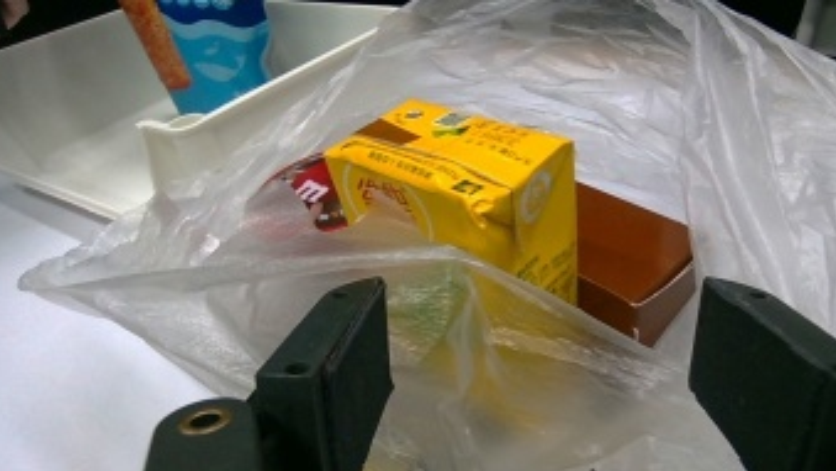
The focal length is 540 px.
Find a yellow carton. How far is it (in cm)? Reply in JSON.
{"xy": [472, 171], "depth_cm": 13.9}
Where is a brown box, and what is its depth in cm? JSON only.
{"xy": [635, 247], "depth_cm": 19.4}
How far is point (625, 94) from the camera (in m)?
0.286
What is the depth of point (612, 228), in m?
0.202
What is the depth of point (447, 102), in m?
0.319
